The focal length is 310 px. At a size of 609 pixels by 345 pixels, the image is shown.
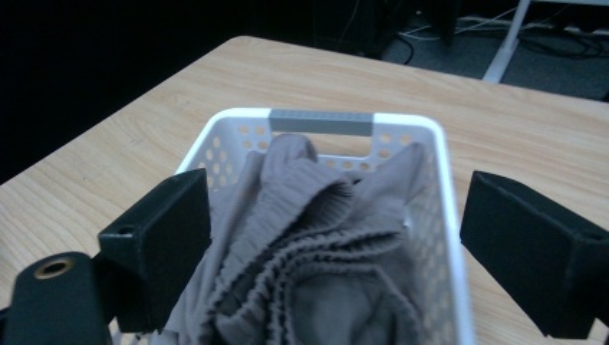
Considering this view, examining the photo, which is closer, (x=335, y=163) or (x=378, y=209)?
(x=378, y=209)

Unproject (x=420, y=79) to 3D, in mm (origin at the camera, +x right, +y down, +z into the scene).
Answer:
(145, -115, 388)

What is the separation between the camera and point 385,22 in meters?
1.59

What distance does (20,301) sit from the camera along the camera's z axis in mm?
50

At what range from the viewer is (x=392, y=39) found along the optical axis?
5.613ft

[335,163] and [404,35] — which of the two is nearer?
[335,163]

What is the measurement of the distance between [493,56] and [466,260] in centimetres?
162.5

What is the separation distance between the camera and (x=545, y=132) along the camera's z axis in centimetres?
30.3

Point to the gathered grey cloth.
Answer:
[316, 237]

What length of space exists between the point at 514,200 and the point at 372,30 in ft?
5.00

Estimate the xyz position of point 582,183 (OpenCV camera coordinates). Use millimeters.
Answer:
(232, 9, 258)

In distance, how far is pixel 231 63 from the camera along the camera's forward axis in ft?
1.54

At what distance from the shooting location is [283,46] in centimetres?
49.2

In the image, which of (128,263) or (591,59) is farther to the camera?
(591,59)

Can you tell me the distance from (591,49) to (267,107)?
71.66 inches

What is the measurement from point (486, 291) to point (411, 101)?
0.22 metres

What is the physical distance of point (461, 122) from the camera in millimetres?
326

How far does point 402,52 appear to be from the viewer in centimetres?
161.3
